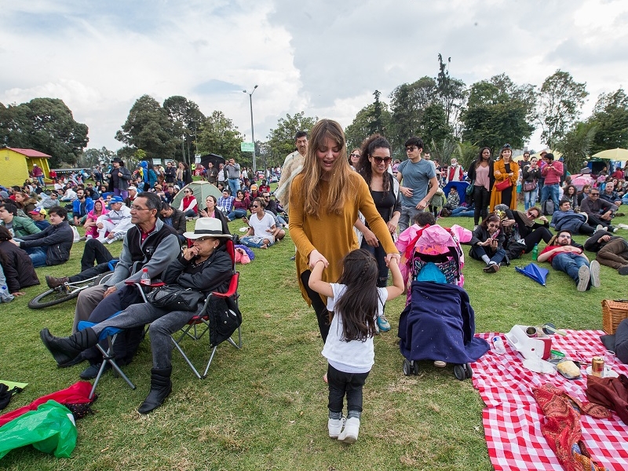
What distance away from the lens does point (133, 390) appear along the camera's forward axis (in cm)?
348

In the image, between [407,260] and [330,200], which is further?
[407,260]

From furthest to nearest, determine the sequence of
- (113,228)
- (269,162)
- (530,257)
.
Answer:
(269,162) > (113,228) > (530,257)

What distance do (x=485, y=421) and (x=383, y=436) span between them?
84 cm

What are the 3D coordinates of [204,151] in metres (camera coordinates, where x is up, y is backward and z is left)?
(10.28, -43.85, 13.16)

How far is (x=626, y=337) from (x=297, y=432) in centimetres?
333

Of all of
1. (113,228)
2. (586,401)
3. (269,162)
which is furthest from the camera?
(269,162)

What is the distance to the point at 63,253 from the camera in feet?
26.9

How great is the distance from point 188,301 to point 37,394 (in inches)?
66.4

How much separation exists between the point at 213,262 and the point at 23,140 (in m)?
59.7

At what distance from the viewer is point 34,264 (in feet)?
26.3

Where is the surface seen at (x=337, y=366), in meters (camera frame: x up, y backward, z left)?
(-0.92, -2.45, -0.17)

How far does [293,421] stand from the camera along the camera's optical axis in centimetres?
291

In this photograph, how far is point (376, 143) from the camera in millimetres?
3818

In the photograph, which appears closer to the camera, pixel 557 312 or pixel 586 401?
pixel 586 401

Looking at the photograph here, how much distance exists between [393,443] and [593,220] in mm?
8676

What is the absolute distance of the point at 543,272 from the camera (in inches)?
222

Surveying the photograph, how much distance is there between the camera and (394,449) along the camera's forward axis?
8.29 ft

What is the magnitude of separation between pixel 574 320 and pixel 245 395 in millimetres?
4168

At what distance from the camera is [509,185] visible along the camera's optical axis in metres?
7.71

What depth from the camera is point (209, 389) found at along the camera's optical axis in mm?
3408

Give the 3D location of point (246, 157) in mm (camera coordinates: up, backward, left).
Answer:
(11313, -51600, 9523)
